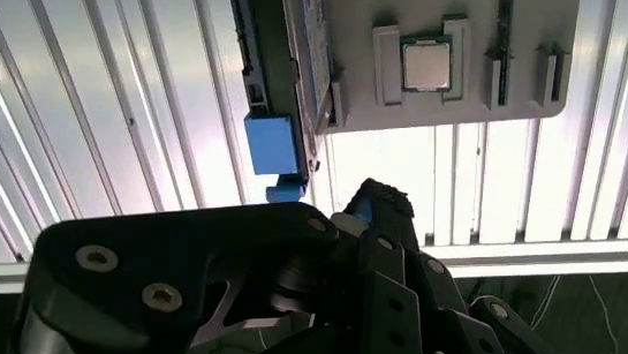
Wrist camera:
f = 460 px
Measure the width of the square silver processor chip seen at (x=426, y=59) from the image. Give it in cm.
3.2 cm
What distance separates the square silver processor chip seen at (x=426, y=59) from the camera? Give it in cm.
31.6 cm
